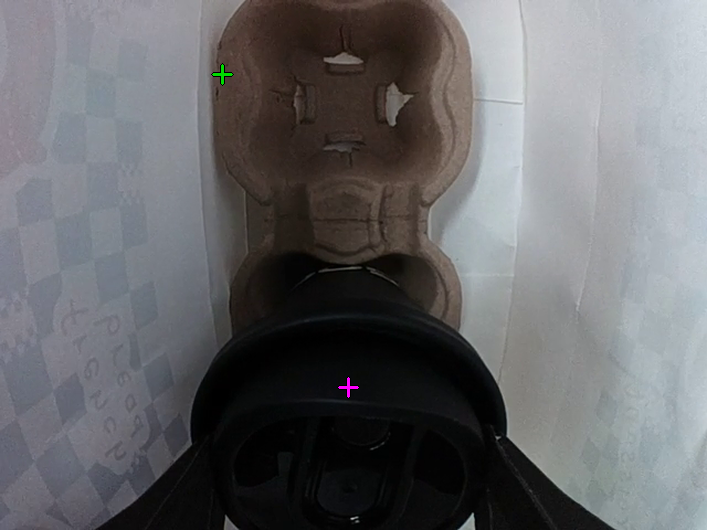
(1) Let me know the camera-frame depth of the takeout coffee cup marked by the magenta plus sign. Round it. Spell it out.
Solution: seven centimetres
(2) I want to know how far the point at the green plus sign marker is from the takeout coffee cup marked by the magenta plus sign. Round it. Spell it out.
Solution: thirteen centimetres
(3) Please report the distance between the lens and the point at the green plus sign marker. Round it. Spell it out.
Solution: fourteen centimetres
